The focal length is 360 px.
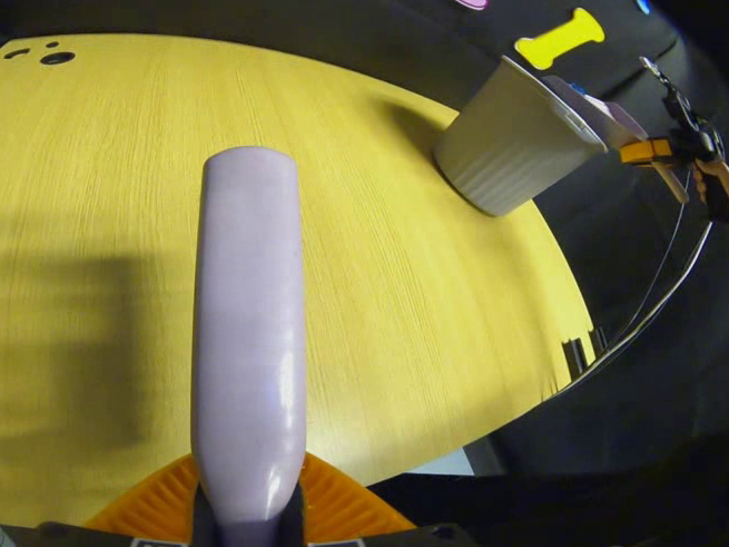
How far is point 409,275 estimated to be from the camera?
37.3 centimetres

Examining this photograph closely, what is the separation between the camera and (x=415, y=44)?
1.725ft

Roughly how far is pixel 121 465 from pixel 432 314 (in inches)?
12.42

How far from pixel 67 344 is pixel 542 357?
55.3cm

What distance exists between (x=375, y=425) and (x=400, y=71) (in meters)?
0.675

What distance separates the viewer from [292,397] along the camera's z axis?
103 millimetres

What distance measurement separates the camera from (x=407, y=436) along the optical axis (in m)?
0.285

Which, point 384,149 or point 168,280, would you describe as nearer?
point 168,280

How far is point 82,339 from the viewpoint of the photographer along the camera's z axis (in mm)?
176

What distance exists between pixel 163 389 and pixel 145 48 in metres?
0.530

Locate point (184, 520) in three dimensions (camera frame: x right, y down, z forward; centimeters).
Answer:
(-4.4, 8.2, 7.0)

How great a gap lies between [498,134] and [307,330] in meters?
0.393

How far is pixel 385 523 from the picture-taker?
0.083m

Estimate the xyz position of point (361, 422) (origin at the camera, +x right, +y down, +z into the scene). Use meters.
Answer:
(0.004, 0.134, 0.266)

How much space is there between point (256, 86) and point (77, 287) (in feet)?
1.259

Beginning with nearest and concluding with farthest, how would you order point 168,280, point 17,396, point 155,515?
point 155,515 < point 17,396 < point 168,280

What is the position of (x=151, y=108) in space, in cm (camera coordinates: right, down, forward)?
(-21.3, -21.4, 30.1)

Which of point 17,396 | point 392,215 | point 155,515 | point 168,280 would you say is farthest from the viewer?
point 392,215

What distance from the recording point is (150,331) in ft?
0.679

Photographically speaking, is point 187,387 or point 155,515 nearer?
point 155,515

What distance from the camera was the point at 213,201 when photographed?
118 mm

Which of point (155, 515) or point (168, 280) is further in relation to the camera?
point (168, 280)

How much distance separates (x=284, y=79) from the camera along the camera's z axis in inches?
17.85
